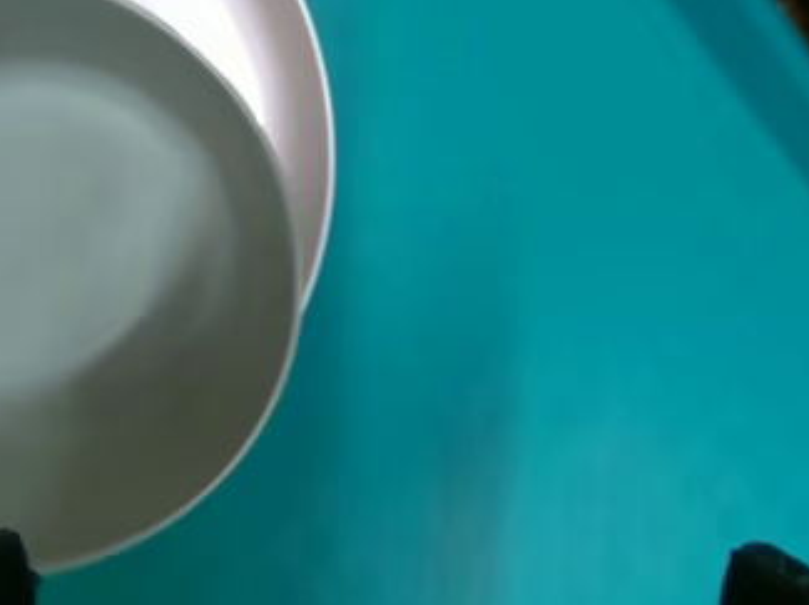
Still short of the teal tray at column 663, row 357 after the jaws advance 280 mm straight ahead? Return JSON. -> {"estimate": false}
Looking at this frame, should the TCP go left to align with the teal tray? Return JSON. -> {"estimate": false}
